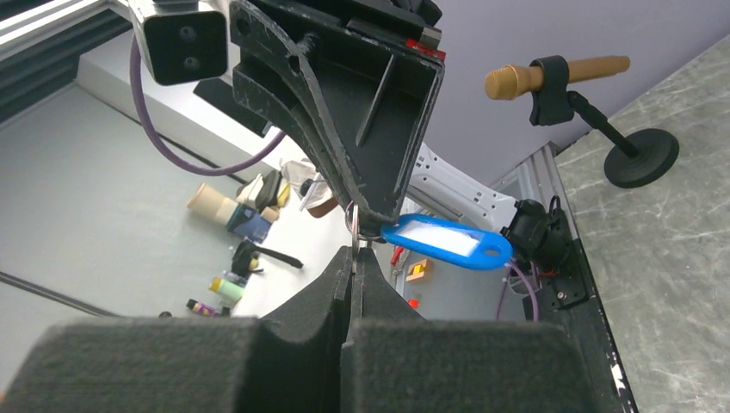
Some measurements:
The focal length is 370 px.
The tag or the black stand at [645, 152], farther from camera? The black stand.
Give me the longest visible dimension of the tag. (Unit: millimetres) 45 millimetres.
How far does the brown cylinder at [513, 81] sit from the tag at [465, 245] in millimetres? 460 millimetres.
